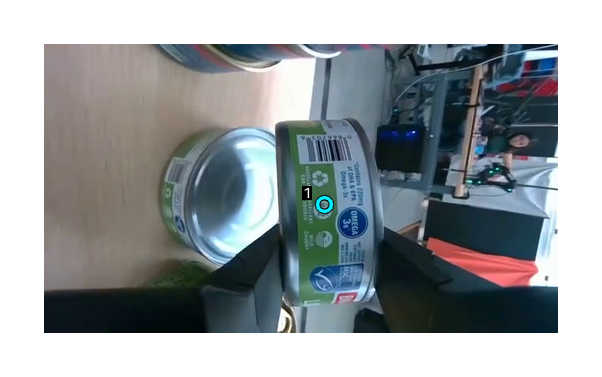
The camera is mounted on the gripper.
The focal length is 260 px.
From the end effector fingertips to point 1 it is 2.8 centimetres.
